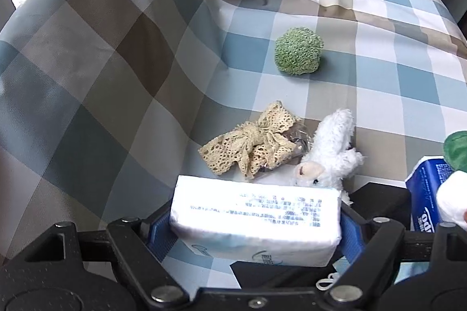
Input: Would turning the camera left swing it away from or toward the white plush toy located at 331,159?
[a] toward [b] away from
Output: [b] away from
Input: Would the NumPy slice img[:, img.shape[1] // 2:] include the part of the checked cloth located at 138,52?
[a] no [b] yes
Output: [a] no
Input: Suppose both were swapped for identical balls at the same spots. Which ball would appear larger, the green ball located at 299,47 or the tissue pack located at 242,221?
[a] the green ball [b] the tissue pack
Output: [b] the tissue pack
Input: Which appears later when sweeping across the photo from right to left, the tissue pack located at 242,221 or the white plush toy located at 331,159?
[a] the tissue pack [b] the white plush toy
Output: [a] the tissue pack
